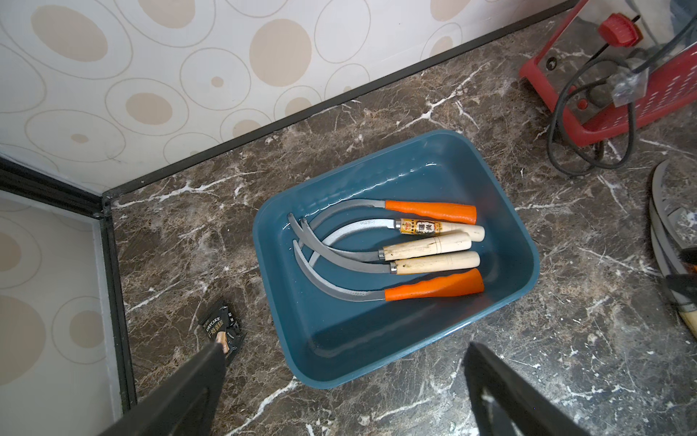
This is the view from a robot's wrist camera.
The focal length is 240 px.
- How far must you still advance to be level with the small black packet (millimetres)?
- 187 mm
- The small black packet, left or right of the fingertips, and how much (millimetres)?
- 180 mm left
